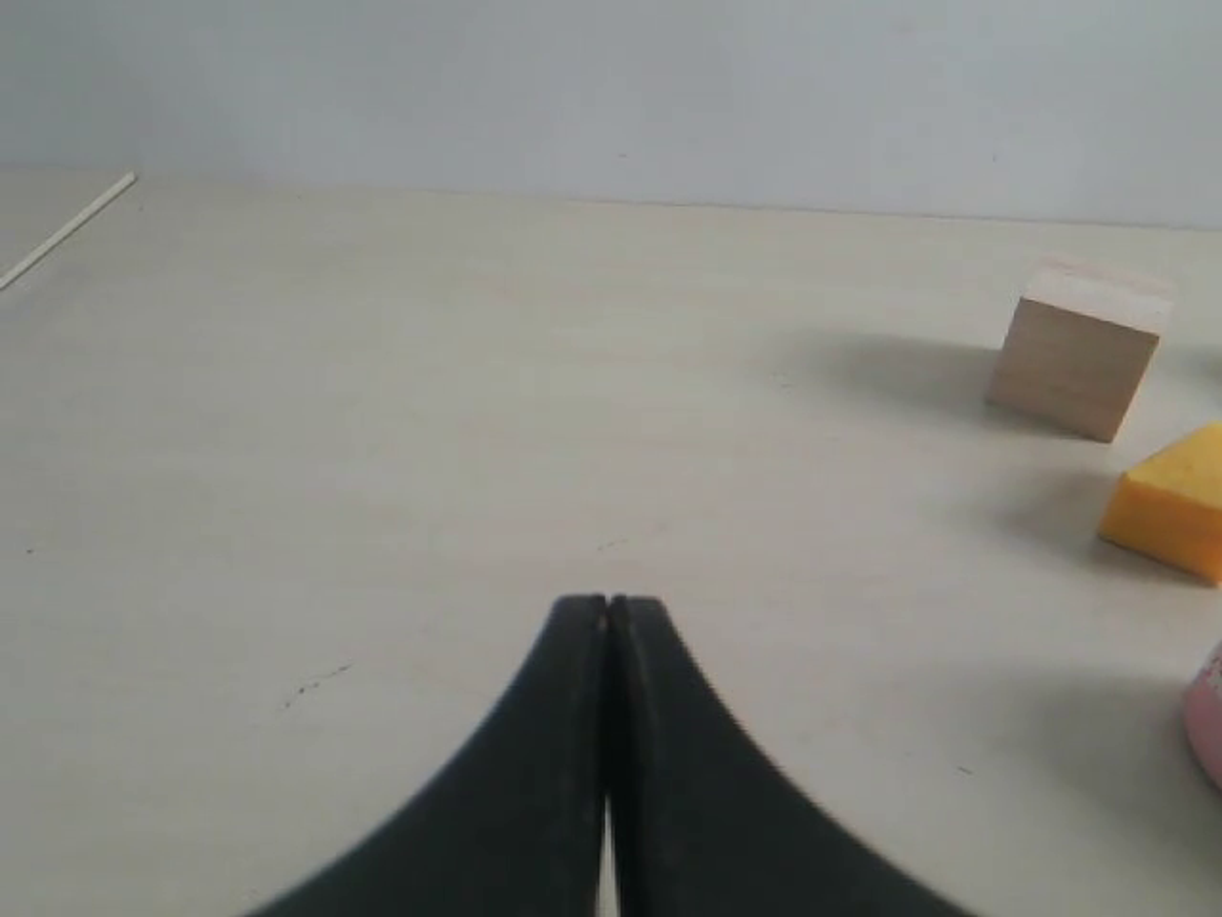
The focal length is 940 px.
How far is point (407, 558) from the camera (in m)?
0.372
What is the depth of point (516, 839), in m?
0.067
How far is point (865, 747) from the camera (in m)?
0.308
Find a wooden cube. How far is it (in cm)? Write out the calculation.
Location: (1089, 323)
Edge pixels: (1053, 422), (1108, 269)
Size in the image = √((1108 − 1053)² + (422 − 269)²) = 163 px
Physical size ≈ 7.8 cm
Depth = focal length × physical size ÷ size in the image = 940 × 7.8 ÷ 163 = 45.0 cm
